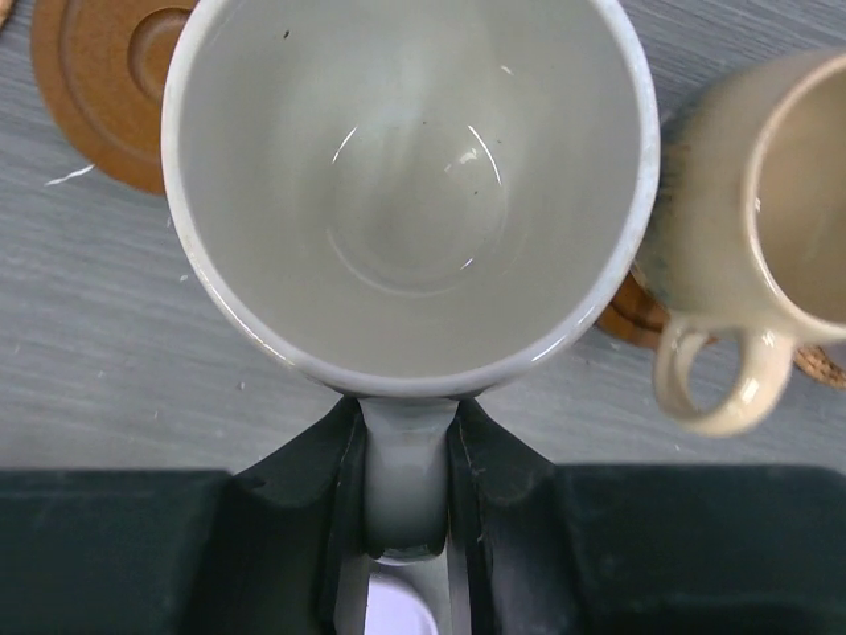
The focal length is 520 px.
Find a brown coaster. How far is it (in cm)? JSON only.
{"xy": [101, 52], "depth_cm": 20.4}
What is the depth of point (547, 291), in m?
0.10
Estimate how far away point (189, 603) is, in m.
0.03
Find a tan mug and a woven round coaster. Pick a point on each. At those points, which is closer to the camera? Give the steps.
Tan mug: pixel (742, 254), depth ≈ 15.3 cm
Woven round coaster: pixel (812, 357), depth ≈ 26.2 cm
Depths: 15.3 < 26.2
Closer: tan mug
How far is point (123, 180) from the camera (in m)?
0.21
